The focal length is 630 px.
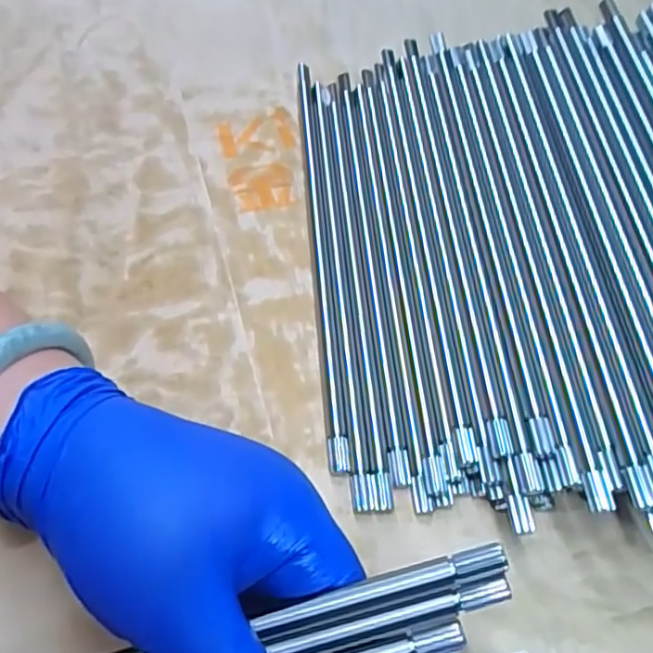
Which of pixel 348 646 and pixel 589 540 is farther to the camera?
pixel 589 540

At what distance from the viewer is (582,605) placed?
232 mm

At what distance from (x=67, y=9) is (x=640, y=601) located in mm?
404

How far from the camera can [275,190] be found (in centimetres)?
32.1

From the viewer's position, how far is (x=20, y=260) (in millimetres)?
280

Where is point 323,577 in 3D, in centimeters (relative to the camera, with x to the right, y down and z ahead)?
(-0.1, 7.0, 18.0)

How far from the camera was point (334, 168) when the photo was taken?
1.113 ft

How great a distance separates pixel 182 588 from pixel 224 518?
2.0 cm

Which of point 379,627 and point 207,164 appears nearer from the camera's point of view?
point 379,627

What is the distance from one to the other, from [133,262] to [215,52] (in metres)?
0.148

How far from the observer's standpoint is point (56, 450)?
0.581 ft

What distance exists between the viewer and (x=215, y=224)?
307mm

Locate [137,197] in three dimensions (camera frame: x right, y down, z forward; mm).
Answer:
(-96, -67, 316)

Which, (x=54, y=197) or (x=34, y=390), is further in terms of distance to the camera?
(x=54, y=197)

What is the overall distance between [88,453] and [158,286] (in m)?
0.126

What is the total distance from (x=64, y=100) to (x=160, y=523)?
252 millimetres

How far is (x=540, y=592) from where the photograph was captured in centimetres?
23.8

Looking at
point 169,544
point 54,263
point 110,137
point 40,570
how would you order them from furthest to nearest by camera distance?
point 110,137
point 54,263
point 40,570
point 169,544

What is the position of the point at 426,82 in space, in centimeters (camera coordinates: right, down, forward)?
(5.6, -13.8, 34.6)

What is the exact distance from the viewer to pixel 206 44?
361 mm

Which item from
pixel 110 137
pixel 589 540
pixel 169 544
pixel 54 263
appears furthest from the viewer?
pixel 110 137

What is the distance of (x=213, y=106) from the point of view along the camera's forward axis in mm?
347

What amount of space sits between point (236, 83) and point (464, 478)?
25.0 centimetres
